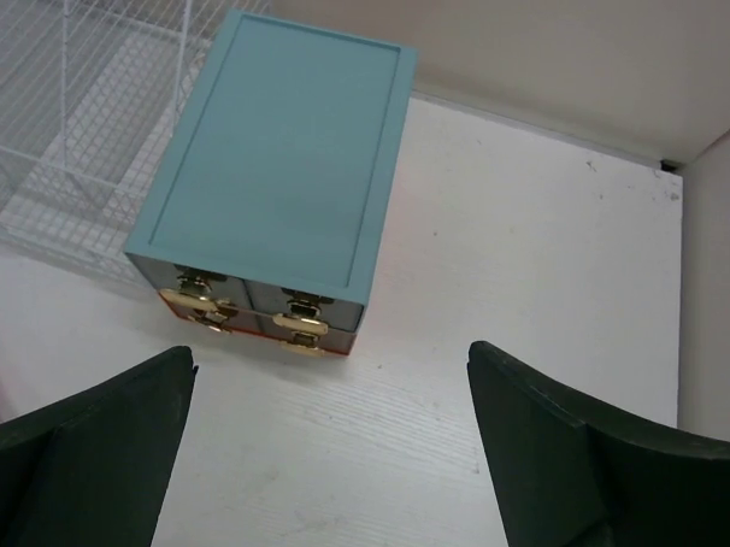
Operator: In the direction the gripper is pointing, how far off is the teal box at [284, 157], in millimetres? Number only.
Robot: 214
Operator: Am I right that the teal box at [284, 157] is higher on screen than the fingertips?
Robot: yes
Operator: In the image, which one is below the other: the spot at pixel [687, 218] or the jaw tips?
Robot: the jaw tips
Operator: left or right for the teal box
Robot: left
